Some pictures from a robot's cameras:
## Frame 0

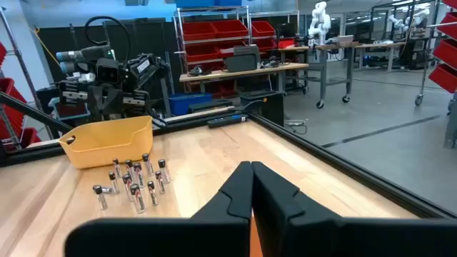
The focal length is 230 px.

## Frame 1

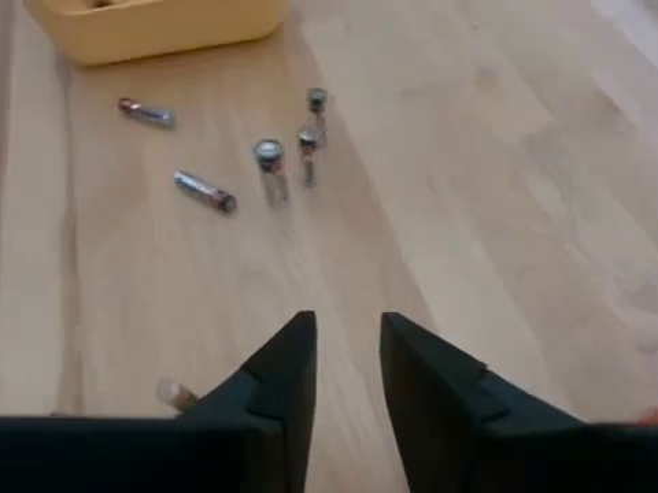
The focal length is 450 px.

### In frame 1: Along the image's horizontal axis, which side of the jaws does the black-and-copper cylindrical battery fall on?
left

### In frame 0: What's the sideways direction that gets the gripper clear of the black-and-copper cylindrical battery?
right

